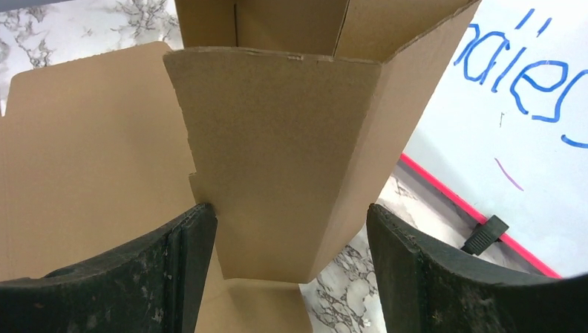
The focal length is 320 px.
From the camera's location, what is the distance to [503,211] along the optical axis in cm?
23.3

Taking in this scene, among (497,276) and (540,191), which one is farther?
(540,191)

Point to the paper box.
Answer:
(281, 154)

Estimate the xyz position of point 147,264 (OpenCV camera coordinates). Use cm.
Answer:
(-3.9, 2.6, 8.5)

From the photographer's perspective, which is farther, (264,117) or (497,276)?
(264,117)

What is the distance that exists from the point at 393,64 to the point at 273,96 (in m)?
0.035

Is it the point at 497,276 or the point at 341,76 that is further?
the point at 341,76

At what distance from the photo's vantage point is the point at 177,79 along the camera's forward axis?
0.088 meters

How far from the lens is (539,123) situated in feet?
0.730

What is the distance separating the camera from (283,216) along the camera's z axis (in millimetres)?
144

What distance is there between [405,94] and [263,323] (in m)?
0.179

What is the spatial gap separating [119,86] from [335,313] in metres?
0.309

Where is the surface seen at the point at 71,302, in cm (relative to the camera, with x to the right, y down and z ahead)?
(-4.0, 2.5, 5.8)

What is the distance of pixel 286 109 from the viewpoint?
0.313 ft

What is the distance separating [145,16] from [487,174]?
43.6 cm

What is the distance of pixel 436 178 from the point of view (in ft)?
0.852

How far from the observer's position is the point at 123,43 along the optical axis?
38.8 centimetres

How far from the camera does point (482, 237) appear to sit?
0.230 metres
